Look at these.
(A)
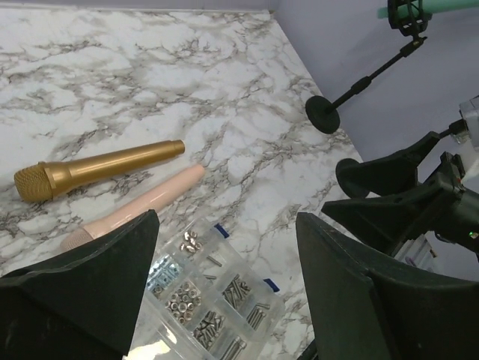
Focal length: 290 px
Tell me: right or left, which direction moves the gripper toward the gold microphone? Left.
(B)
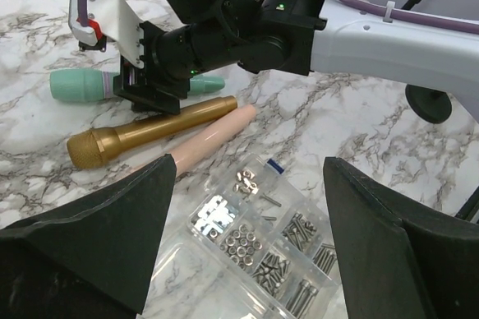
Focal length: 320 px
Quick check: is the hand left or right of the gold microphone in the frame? Right.
